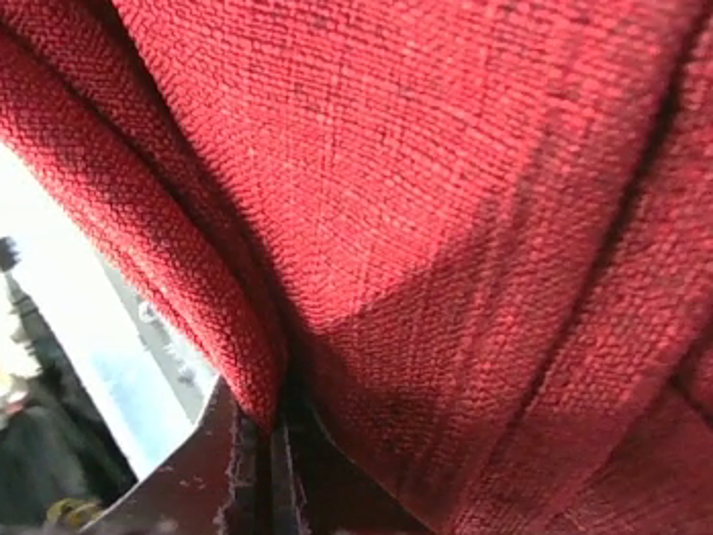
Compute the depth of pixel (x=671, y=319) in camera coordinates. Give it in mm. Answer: 74 millimeters
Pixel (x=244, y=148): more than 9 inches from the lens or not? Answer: no
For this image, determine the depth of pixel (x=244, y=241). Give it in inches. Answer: 4.4 inches
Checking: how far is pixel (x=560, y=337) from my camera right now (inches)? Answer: 3.3 inches
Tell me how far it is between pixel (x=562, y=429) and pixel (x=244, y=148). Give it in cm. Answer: 5.1 centimeters
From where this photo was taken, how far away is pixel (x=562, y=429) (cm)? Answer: 9.1 centimeters
